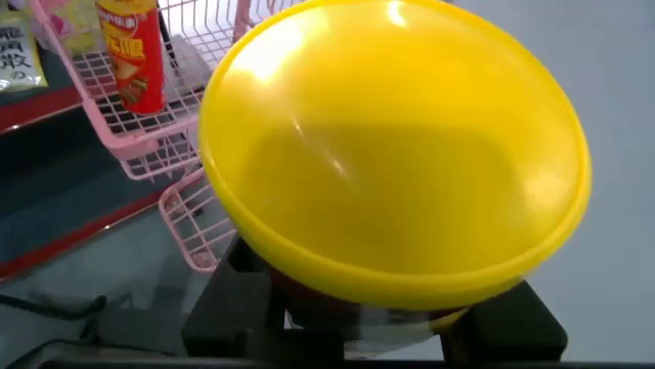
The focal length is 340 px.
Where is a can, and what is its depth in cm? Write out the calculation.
Position in the image: (128, 16)
Opposite edges: (109, 58), (162, 52)
Size in the image = sqrt((162 - 109)^2 + (58 - 52)^2) = 53 px
Real size: about 6.6 cm
Depth = focal length * real size / size in the image = 340 * 6.6 / 53 = 42.3 cm
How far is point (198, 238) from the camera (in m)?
1.001
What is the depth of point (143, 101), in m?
0.501
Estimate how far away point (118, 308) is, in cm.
94.4
